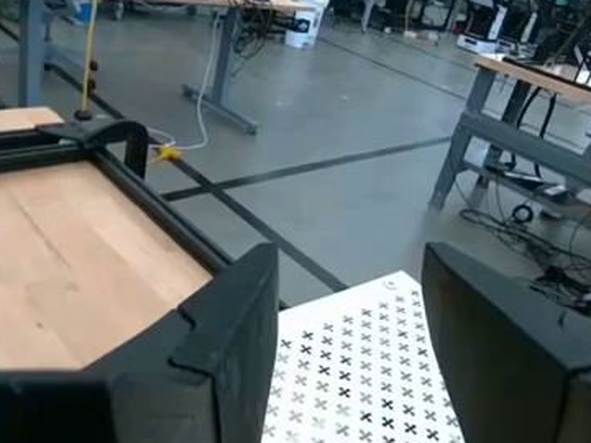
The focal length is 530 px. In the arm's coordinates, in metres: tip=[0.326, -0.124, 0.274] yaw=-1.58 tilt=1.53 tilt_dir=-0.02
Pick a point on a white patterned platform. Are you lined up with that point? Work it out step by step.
White patterned platform: pixel (361, 412)
Where the gripper would land if lowered vertically: below the image
Offset right in the image ≈ 0.048 m
Offset up in the image ≈ 0.100 m
Image right, in the arm's axes = (cos(yaw), sin(yaw)) = (cos(-1.58), sin(-1.58)) = (-0.009, -1.000)
Image up, in the arm's axes = (-sin(yaw), cos(yaw)) = (1.000, -0.009)
Move = offset right * image right + offset up * image up = 0.048 * (-0.009, -1.000) + 0.100 * (1.000, -0.009) = (0.100, -0.049) m
New position = tip + move = (0.326, -0.124) + (0.100, -0.049) = (0.426, -0.173) m
Length of the move = sqrt(0.100^2 + (-0.049)^2) = 0.111 m
Lined up (within 0.02 m)? 0.111 >= 0.02, so no
